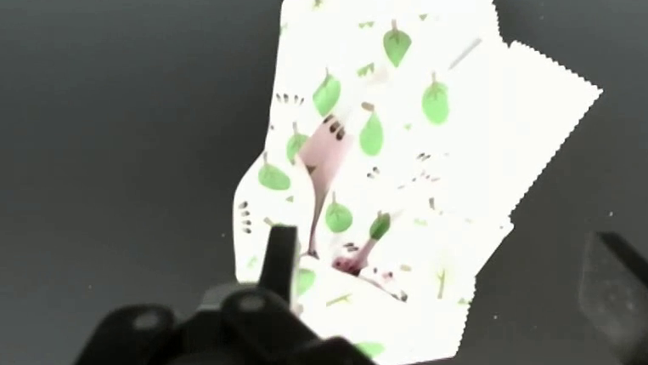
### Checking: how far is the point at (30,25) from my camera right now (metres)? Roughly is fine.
0.27 m

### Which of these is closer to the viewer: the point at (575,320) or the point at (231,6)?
the point at (231,6)

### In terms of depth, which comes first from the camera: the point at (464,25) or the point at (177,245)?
the point at (464,25)

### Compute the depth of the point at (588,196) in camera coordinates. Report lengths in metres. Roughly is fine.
0.28 m

